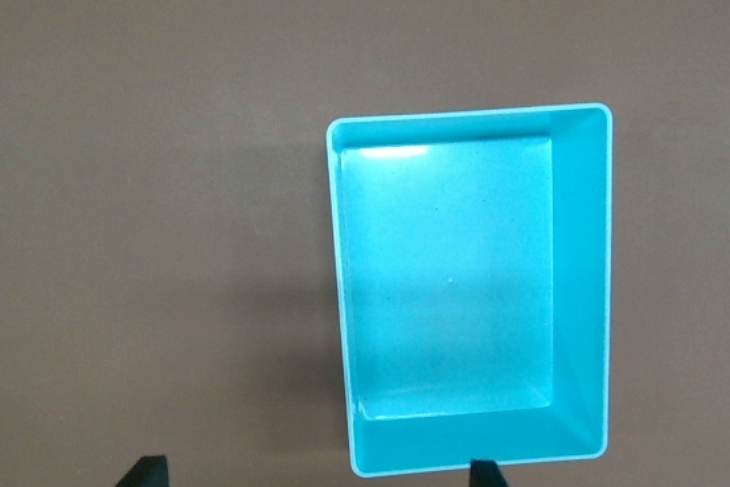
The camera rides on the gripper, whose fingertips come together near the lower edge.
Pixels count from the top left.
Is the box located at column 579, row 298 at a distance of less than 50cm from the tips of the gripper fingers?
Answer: yes
